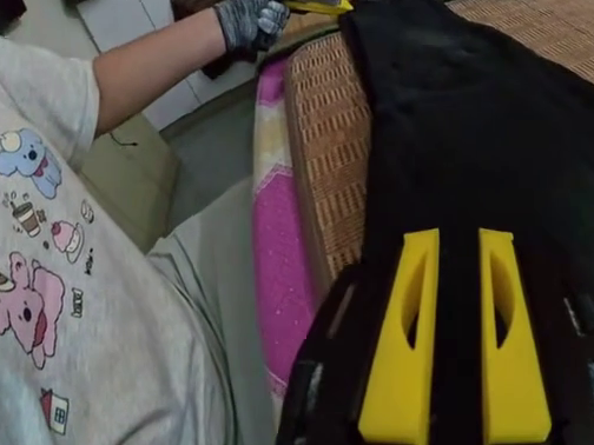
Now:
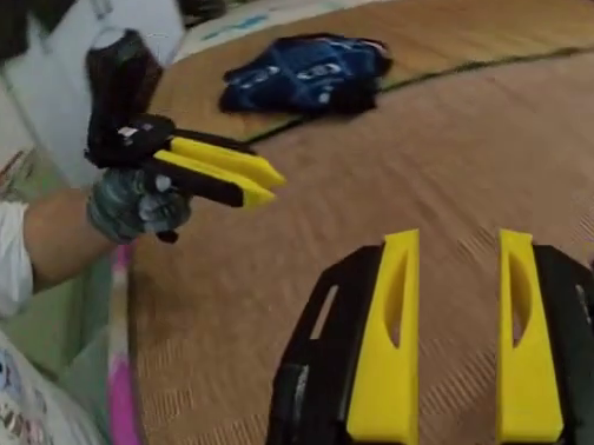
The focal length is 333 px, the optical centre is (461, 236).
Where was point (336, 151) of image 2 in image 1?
[512, 8]
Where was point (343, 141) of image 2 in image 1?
[515, 4]
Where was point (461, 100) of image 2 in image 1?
out of view
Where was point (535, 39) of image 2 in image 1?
out of view
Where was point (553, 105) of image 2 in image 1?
out of view
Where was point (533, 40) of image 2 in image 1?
out of view
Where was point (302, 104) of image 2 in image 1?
out of view
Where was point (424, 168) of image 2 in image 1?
out of view
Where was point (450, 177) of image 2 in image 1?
out of view
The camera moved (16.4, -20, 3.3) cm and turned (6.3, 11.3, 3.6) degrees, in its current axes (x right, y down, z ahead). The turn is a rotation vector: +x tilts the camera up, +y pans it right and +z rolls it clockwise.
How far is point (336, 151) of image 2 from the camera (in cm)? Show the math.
Match in image 1: (512, 8)
Lens distortion: too large to triangulate
Estimated depth ~ 50.8 cm
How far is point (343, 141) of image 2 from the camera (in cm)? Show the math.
Match in image 1: (515, 4)
Lens distortion: too large to triangulate
Estimated depth ~ 52.5 cm
